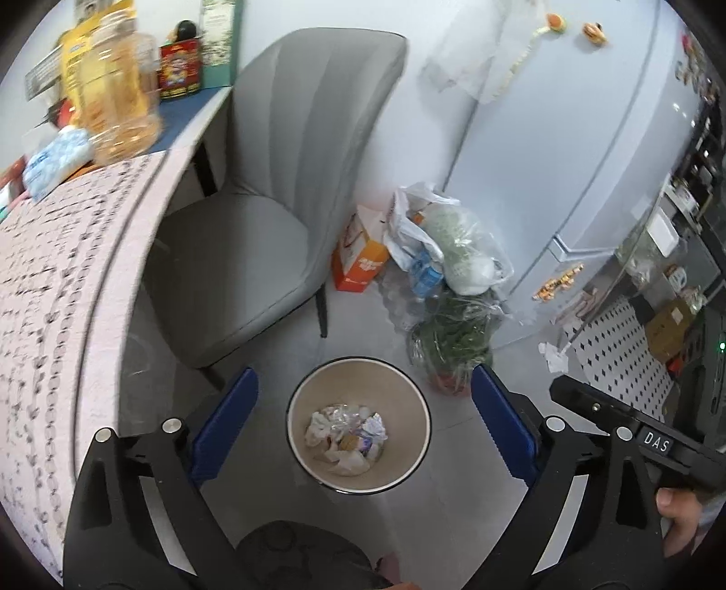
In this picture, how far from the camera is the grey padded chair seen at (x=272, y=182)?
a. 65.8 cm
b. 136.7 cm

a

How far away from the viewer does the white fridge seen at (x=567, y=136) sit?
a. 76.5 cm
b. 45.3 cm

b

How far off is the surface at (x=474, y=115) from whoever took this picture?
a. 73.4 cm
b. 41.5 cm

a

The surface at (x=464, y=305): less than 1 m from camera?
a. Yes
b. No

a

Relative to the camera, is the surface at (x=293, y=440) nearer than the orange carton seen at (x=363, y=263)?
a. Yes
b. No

a

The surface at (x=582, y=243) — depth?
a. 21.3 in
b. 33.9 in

a

